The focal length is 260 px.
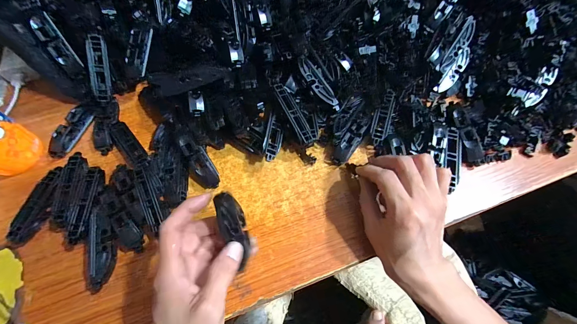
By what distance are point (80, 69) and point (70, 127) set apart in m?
0.071

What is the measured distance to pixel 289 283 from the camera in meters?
0.253

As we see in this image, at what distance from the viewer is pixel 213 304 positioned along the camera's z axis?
0.610 feet

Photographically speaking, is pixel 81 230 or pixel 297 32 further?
pixel 297 32

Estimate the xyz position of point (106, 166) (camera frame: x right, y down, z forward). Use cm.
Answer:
(-21.6, 0.5, 31.2)

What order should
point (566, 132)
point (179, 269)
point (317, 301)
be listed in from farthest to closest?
point (317, 301), point (566, 132), point (179, 269)

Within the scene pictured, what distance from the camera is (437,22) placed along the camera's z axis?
337 mm

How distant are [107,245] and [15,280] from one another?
93 millimetres

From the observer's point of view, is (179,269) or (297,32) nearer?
(179,269)

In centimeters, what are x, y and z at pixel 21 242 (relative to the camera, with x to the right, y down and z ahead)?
(-27.5, 8.3, 27.1)

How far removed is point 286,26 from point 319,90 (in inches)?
4.01

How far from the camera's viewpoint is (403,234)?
21.6 cm

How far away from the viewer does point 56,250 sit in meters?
0.273

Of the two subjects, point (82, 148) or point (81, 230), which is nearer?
point (81, 230)

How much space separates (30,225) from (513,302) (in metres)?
0.967

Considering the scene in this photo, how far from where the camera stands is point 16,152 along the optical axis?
0.293m

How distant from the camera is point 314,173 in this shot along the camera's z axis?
0.998 ft

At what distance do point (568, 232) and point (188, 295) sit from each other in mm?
837

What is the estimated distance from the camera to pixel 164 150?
0.302m

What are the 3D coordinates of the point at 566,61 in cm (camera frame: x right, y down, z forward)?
(33.3, -12.0, 31.5)

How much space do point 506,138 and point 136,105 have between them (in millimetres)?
458

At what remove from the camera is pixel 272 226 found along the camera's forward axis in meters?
0.280

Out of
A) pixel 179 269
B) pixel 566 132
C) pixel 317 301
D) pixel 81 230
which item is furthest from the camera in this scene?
pixel 317 301
